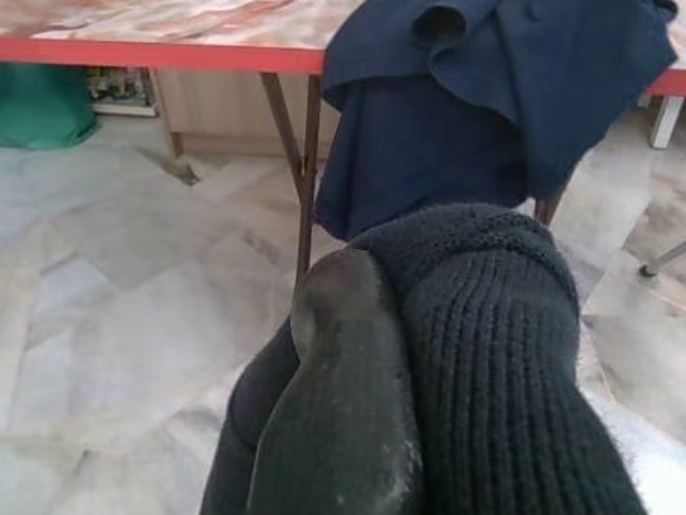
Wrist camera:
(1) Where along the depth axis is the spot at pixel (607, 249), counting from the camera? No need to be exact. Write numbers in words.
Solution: One thousand three hundred fifty millimetres.
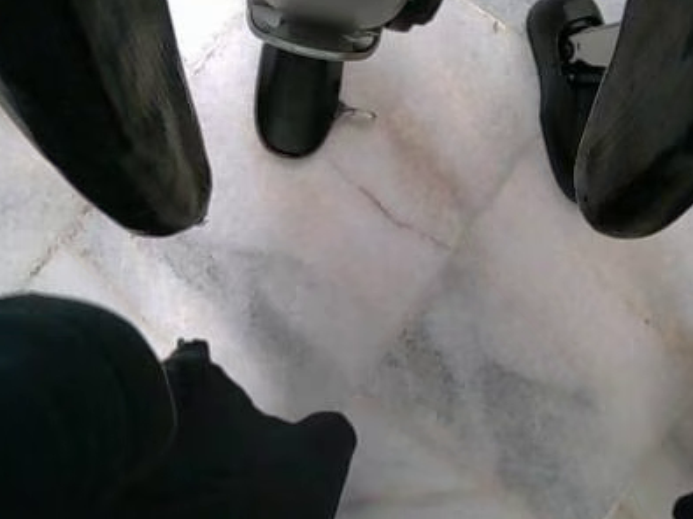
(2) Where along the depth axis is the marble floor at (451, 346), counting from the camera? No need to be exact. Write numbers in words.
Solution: Six hundred twenty-seven millimetres.
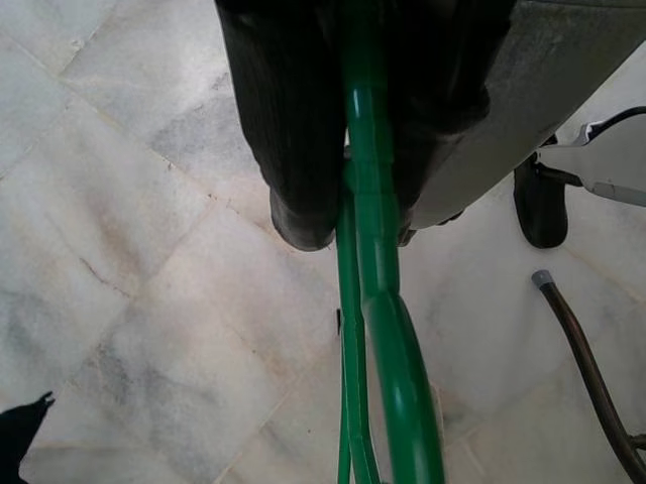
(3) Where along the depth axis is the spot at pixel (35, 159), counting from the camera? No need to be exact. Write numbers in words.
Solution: Six hundred seven millimetres.
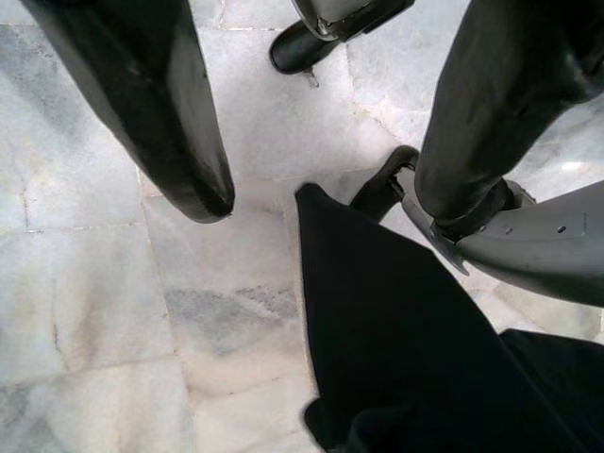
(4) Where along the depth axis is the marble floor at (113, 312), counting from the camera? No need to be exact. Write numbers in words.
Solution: Six hundred eighty-seven millimetres.
